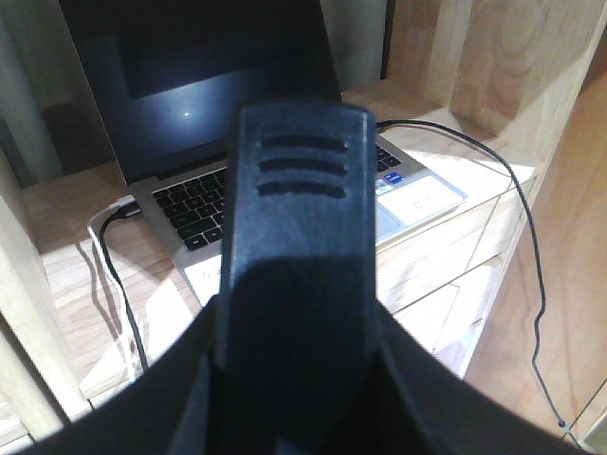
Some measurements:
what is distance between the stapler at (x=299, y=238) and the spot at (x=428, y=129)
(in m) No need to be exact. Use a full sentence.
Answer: The Euclidean distance from the stapler at (x=299, y=238) to the spot at (x=428, y=129) measures 0.61 metres.
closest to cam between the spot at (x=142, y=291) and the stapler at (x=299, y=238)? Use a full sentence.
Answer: Of the two, the spot at (x=142, y=291) and the stapler at (x=299, y=238), the one nearest the camera is the stapler at (x=299, y=238).
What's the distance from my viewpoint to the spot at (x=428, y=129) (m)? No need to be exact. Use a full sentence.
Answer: Measured from the camera, the spot at (x=428, y=129) is 0.66 metres away.
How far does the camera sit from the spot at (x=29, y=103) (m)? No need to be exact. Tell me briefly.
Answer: The depth of the spot at (x=29, y=103) is 0.60 metres.
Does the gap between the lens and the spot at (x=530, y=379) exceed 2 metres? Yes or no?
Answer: No.
